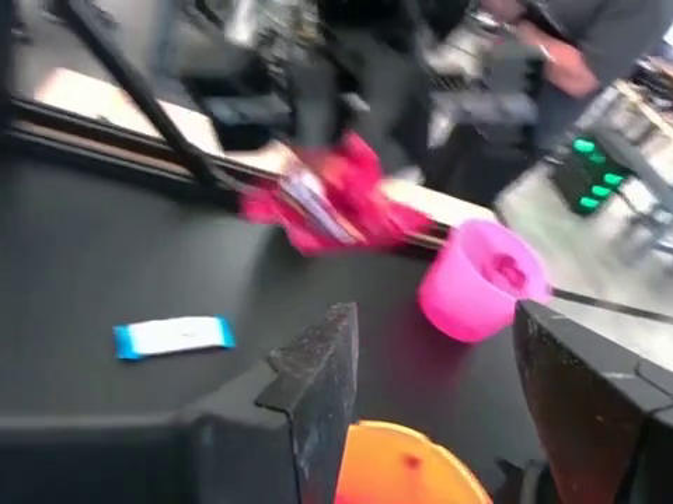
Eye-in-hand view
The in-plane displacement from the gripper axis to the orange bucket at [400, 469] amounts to 0.4 centimetres to the left and 21.7 centimetres down.
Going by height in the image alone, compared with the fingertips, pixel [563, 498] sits lower.
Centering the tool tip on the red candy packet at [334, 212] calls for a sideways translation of 3.3 centimetres to the left.
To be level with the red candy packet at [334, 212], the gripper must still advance 7.9 centimetres.
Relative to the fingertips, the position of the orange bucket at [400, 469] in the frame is lower.
